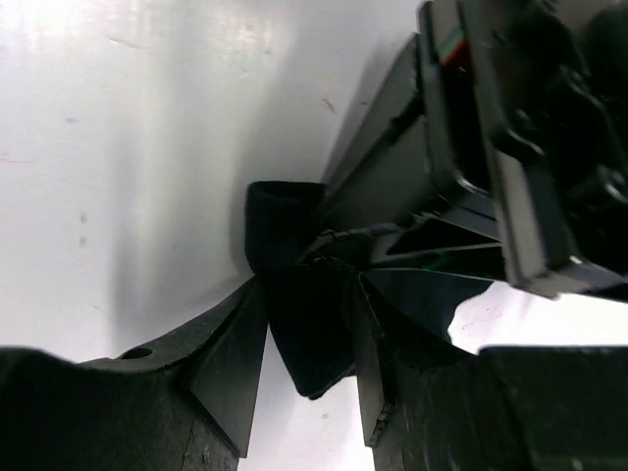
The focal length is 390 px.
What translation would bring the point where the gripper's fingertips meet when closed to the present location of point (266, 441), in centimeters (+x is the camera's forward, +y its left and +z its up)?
(3.1, 2.1, -7.9)

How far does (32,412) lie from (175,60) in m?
0.104

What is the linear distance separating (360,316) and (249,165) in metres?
0.063

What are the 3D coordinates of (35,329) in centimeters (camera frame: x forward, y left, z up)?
(12.4, 9.3, -3.1)

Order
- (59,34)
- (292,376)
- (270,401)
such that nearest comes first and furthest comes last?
(59,34), (292,376), (270,401)

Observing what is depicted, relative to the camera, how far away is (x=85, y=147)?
11.2 cm

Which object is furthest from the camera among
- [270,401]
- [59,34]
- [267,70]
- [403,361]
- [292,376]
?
[270,401]

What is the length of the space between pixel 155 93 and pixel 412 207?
0.087 meters

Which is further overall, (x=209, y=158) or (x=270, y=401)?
(x=270, y=401)

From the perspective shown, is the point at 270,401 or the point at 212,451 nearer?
the point at 212,451

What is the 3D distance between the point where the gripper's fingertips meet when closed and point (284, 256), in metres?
0.018

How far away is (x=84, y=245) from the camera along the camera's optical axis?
121mm

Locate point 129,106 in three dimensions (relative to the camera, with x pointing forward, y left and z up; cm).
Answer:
(11.3, 5.7, 3.7)

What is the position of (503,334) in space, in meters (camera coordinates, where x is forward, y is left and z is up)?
(0.225, -0.107, -0.059)

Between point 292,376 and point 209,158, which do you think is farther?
point 292,376

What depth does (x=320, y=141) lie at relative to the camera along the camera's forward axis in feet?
0.458

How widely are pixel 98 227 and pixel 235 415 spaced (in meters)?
0.072

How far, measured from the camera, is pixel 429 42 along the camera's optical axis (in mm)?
83

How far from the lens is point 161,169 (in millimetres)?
122

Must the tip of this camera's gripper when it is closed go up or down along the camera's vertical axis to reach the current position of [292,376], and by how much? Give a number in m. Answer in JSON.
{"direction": "down", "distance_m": 0.038}

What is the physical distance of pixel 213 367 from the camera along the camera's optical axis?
7.9 cm

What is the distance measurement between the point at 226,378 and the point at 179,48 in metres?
0.093

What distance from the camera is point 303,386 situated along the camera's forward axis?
0.150 metres

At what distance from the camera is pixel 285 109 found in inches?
5.15

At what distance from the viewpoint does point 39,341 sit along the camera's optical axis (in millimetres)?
126

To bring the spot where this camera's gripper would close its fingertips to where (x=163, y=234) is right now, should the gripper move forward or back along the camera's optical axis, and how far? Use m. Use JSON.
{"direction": "back", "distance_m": 0.020}
